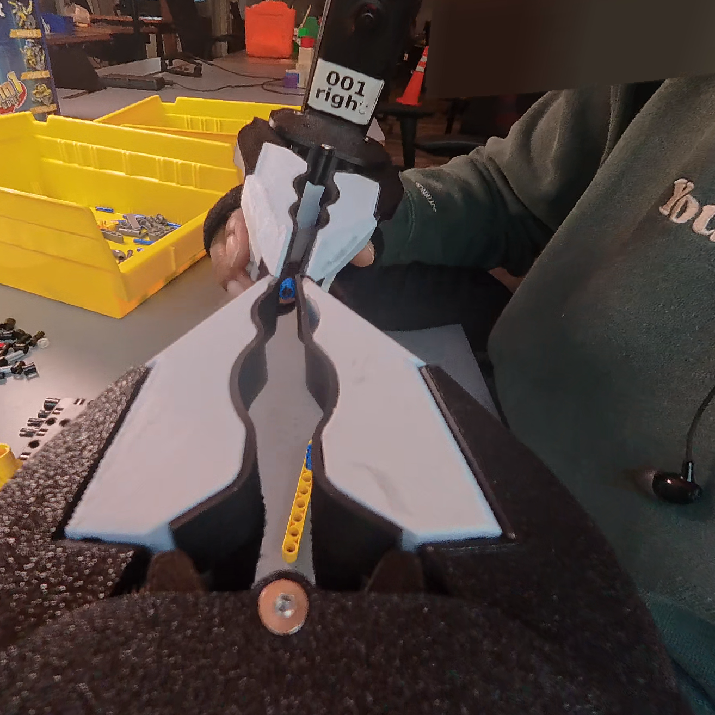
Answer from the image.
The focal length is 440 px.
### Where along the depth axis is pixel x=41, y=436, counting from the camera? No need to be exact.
21cm

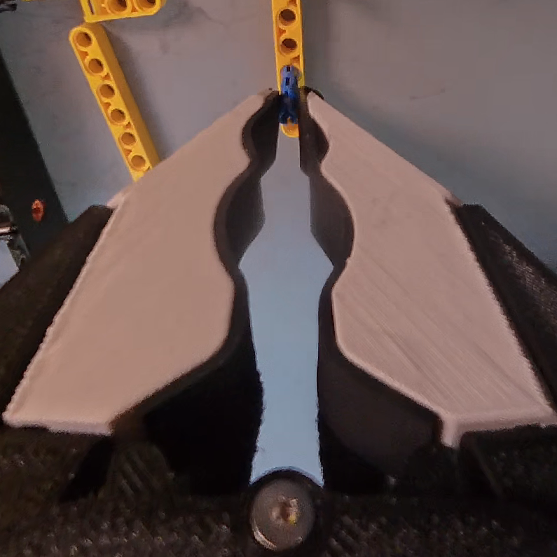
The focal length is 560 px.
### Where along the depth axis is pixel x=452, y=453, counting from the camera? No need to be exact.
7cm

